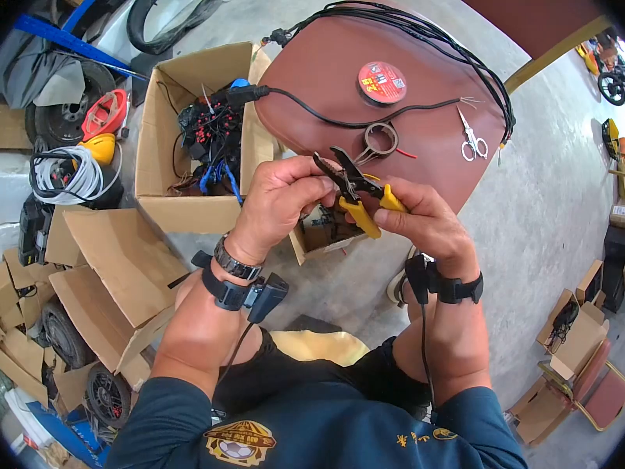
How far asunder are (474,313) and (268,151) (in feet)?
1.768

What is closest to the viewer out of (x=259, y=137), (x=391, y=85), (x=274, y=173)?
(x=274, y=173)

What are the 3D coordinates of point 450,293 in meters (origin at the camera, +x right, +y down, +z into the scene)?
(0.173, 0.073, 0.259)

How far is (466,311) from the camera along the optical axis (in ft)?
0.814

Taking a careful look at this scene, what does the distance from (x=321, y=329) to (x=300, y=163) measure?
0.677 metres

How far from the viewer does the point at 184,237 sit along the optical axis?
31.28 inches

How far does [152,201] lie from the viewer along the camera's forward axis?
1.645 ft

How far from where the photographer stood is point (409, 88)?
29.4cm

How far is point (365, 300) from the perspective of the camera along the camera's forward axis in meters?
0.827

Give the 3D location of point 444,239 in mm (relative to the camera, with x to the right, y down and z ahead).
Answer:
(139, 5, 225)

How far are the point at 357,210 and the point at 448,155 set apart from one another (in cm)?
18.3

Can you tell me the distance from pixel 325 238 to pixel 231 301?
55.4 cm

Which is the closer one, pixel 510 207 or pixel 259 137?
pixel 259 137

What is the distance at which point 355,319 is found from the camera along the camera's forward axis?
83.3cm

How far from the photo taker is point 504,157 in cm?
72.1

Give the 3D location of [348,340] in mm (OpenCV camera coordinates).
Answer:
(94, 277, 580)

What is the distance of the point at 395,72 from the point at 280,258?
2.158 ft

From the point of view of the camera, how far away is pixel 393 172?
1.040 feet

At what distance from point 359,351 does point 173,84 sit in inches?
37.85

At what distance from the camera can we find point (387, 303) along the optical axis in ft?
2.698

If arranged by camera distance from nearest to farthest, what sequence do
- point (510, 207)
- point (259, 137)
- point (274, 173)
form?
point (274, 173) → point (259, 137) → point (510, 207)

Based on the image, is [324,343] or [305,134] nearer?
[305,134]

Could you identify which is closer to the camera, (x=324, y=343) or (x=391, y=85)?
(x=391, y=85)
